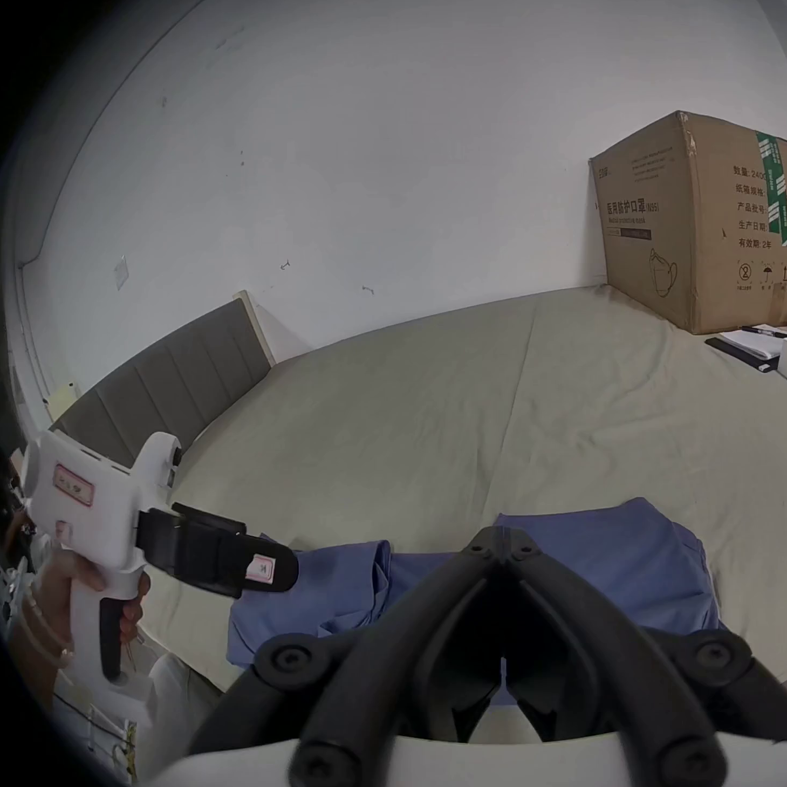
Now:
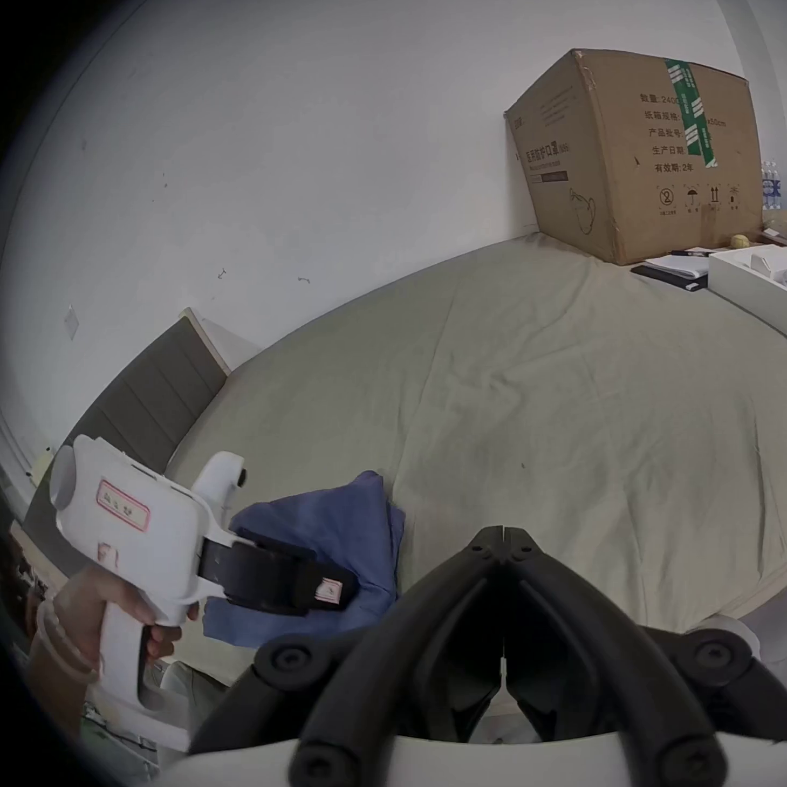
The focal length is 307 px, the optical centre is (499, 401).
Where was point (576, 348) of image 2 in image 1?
[662, 418]
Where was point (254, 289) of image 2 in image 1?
[315, 288]
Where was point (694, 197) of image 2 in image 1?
[769, 275]
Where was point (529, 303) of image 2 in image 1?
[610, 362]
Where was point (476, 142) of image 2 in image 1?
[559, 184]
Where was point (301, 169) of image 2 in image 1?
[383, 179]
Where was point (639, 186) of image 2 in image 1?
[722, 259]
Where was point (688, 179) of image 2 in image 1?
[766, 256]
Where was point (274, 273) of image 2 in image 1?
[339, 276]
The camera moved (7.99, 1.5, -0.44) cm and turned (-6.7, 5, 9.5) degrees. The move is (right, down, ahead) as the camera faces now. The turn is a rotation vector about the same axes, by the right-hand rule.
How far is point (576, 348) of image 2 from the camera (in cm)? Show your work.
Same point in image 1: (662, 418)
Lens distortion: too large to triangulate
Estimated depth ≈ 39.8 cm
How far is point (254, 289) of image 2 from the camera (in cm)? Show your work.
Same point in image 1: (315, 288)
Lens distortion: too large to triangulate
Estimated depth ≈ 92.2 cm
